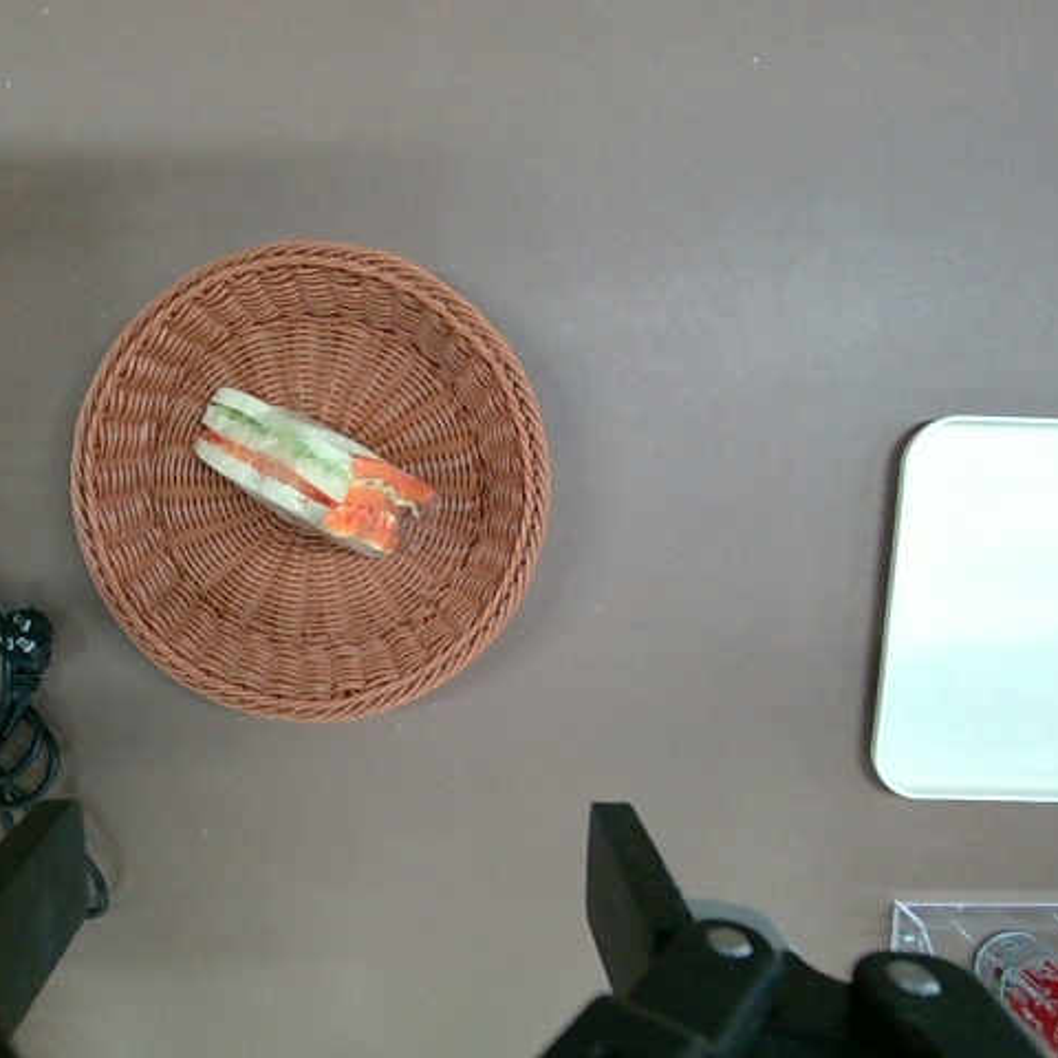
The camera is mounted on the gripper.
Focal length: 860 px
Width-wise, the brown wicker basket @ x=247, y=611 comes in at 28.9 centimetres.
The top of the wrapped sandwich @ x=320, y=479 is 12.7 centimetres above the work surface.
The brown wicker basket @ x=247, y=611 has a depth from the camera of 57.4 centimetres.
